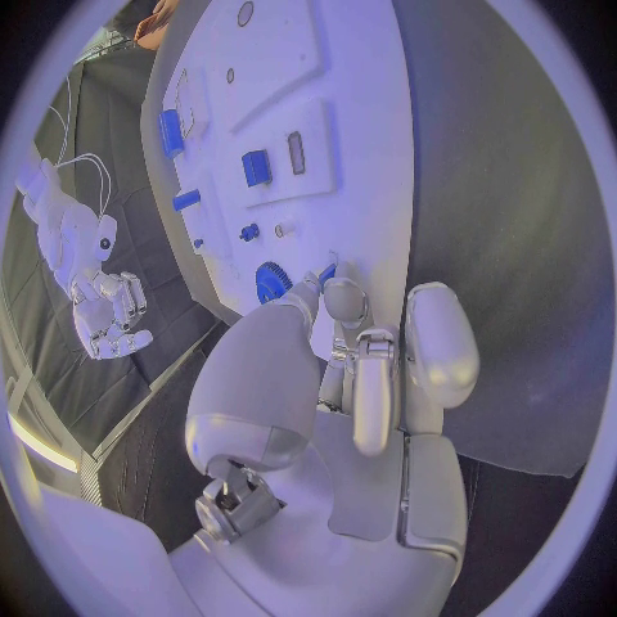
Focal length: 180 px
Q1. quick q: point (458, 241) under 0.2 m from the cam? (Y/N)
A1. Y

Q2. Which is closer to where the photo was taken from, the peg at (327, 271) or the gear at (271, 279)?
A2. the peg

Q3. Can you tell if point (180, 300) is more than 0.85 m away from the camera? (Y/N)
A3. Y

Q4. point (318, 124) vs point (291, 260), which is further away
A4. point (291, 260)

Q5. In terms of depth, which comes first from the camera: point (197, 356) or point (316, 148)?
A5. point (316, 148)

